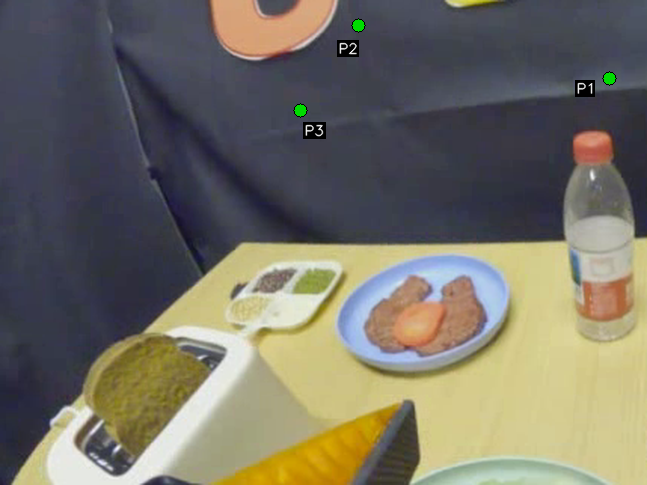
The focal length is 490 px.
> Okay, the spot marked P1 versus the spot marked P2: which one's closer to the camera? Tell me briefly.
Looks like the spot marked P1.
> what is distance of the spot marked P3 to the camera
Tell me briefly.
Maybe 85.7 cm.
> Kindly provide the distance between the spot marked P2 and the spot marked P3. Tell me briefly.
It's about 20.2 cm.
